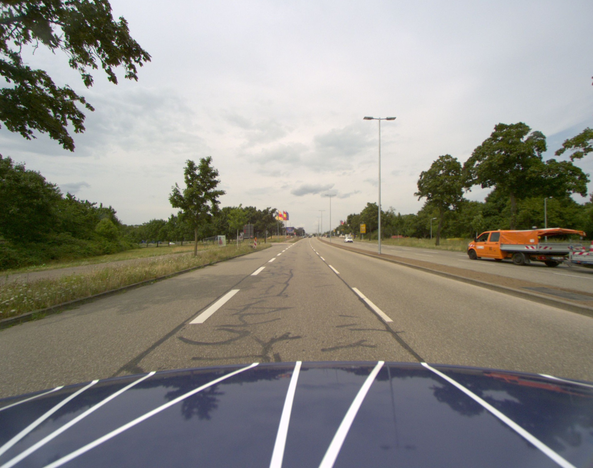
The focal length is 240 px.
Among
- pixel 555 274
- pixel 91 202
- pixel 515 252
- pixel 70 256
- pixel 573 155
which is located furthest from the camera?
pixel 91 202

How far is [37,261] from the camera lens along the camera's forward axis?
22323mm

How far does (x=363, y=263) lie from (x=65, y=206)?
5290 cm

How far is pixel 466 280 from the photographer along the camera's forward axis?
25.4ft

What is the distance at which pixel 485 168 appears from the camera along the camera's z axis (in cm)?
2047

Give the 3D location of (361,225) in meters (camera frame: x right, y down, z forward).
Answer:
(20.85, -2.45, 78.00)

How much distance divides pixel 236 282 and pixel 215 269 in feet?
16.1

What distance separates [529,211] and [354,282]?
46.9 m

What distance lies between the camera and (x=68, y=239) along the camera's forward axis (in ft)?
119

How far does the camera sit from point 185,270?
1240cm

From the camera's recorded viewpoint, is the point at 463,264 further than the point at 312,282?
Yes

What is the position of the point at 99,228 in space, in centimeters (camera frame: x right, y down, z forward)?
(-4087, -97, 5100)

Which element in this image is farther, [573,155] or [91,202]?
[91,202]

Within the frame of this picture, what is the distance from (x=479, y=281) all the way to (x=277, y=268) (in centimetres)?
895

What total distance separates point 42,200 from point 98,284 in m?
26.4

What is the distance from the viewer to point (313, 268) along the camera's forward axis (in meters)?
12.6

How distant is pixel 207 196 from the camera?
16.5 m

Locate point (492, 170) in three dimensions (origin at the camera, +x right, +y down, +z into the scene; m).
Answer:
(18.95, -6.08, 23.41)

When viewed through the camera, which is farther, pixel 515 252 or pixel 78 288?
pixel 515 252

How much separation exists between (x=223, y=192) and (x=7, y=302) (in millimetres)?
12606

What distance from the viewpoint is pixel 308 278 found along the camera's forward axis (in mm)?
9762

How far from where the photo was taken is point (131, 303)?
269 inches

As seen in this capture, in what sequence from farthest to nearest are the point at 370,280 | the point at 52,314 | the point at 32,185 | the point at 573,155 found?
the point at 32,185
the point at 573,155
the point at 370,280
the point at 52,314
